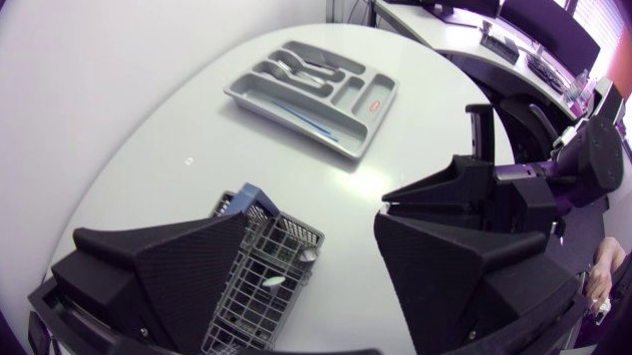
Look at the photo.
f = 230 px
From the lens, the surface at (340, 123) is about 19 in away.
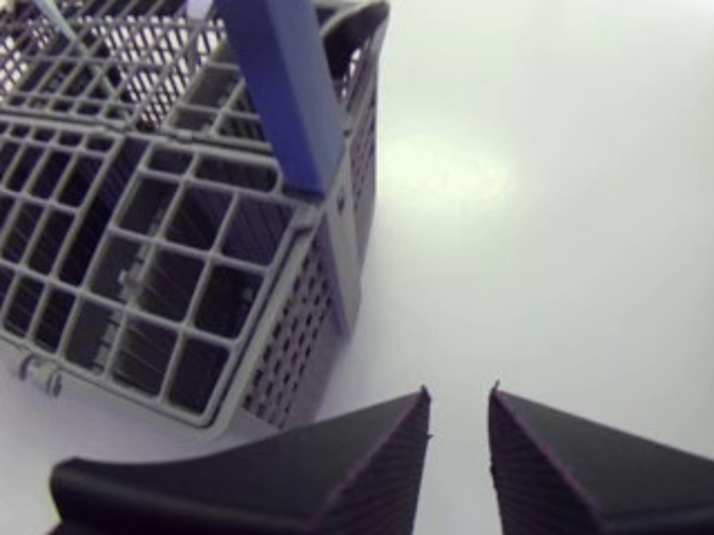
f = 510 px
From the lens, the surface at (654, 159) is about 11 in away.
